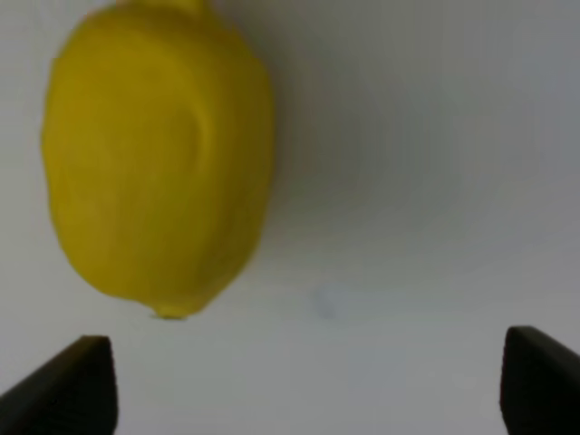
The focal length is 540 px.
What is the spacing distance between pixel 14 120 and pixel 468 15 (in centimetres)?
15.8

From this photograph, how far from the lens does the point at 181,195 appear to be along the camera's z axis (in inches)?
5.26

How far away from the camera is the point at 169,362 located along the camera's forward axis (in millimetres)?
216

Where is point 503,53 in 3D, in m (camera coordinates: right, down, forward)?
(0.072, -0.056, 0.185)

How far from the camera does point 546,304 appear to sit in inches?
8.23

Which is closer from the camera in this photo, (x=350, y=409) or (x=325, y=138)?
(x=325, y=138)

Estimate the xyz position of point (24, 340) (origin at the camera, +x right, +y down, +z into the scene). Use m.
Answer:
(-0.102, 0.046, 0.214)

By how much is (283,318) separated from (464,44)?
4.62 inches

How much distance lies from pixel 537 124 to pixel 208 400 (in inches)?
6.34

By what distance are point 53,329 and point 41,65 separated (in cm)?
9.8

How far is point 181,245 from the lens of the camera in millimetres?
137

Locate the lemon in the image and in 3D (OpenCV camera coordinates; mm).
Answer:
(159, 164), at (-31, -14, 131)

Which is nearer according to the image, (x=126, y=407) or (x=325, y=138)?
(x=325, y=138)

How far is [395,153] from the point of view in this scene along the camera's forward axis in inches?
7.64

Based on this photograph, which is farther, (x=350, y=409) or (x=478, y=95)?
(x=350, y=409)

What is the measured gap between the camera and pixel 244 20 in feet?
0.599

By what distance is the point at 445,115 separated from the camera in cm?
19.1

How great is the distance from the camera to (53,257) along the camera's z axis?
0.672 feet
